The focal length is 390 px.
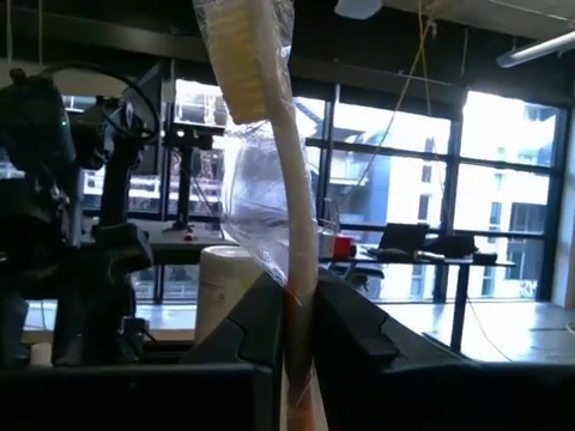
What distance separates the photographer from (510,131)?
4624 millimetres

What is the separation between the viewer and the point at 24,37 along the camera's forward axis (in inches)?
112.99

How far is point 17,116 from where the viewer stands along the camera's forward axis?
30.3cm

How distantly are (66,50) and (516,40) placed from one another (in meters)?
4.600

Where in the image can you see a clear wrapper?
[272,180]

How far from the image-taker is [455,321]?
125.20 inches

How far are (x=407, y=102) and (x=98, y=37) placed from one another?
3.032 m

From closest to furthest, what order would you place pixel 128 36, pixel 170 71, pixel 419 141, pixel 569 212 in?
pixel 128 36, pixel 170 71, pixel 419 141, pixel 569 212

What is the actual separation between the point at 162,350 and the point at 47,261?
1.320 ft

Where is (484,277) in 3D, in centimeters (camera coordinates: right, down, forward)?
(228.6, 72.0, 464.6)

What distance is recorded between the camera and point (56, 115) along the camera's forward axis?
319mm

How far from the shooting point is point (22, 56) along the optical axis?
288.1 cm

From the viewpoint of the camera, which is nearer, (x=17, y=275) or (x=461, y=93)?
(x=17, y=275)

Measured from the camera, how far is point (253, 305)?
0.079m

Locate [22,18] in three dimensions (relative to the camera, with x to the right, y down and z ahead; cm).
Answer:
(-207.5, -154.0, 284.6)

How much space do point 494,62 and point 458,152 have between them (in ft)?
3.416

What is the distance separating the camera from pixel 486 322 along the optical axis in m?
3.807

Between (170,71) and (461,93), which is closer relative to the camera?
(170,71)
